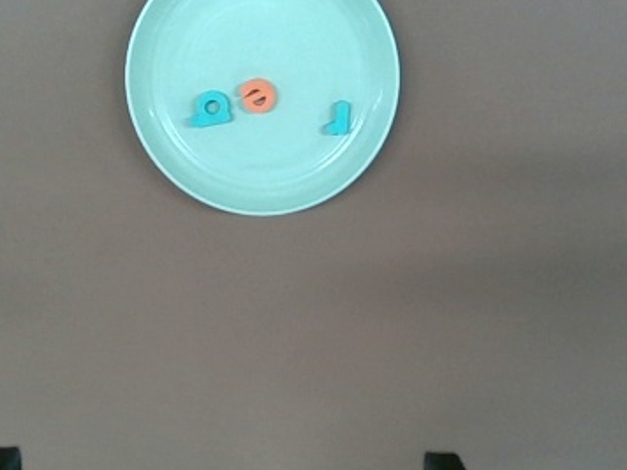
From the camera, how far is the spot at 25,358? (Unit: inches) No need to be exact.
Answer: Approximately 23 in
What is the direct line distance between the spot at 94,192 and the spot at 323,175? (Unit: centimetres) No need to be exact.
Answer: Approximately 18 cm
